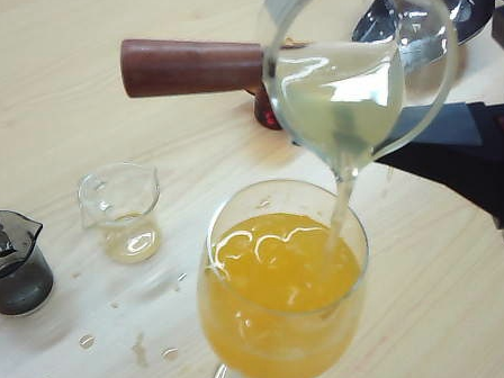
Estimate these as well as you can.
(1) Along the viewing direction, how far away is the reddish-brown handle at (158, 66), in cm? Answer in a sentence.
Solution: The reddish-brown handle at (158, 66) appears at a camera distance of 16.1 cm.
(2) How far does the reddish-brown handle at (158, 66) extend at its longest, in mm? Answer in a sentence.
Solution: The longest measurement of the reddish-brown handle at (158, 66) is around 44 mm.
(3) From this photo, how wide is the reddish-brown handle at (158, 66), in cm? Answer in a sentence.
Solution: A gripper closing on the reddish-brown handle at (158, 66) needs an opening of about 1.6 cm.
